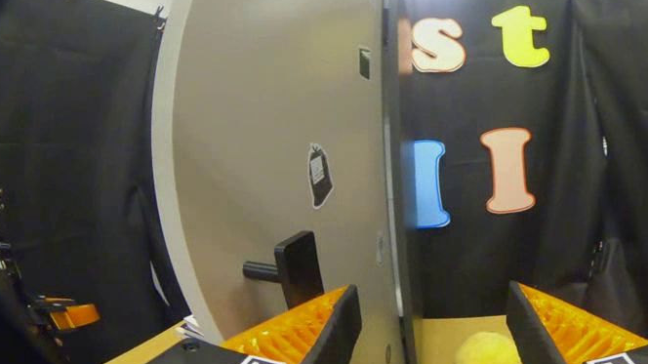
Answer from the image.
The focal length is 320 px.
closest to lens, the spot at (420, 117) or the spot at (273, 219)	the spot at (273, 219)
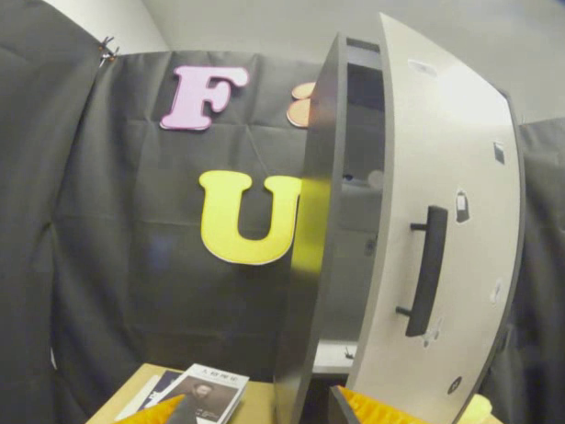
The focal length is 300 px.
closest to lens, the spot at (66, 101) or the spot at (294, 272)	the spot at (294, 272)
